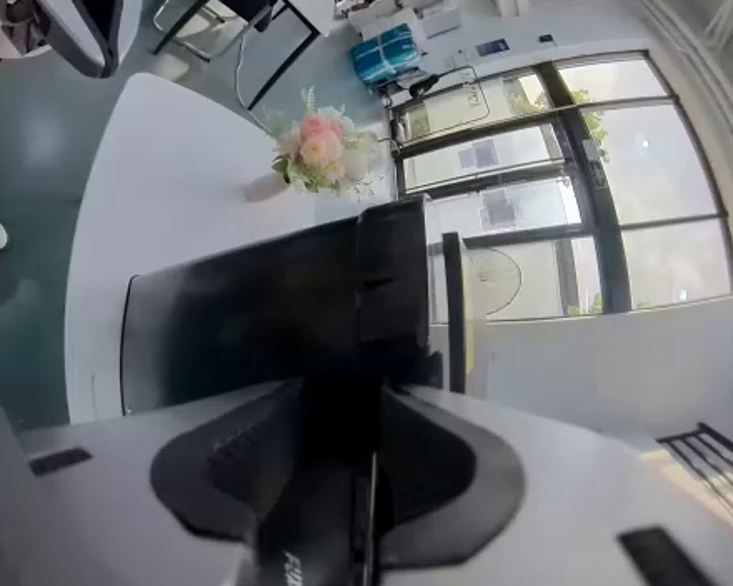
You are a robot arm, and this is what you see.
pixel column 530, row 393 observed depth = 244.5 cm
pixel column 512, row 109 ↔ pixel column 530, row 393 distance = 360.7 cm
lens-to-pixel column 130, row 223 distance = 32.0 cm
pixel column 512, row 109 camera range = 272.3 cm
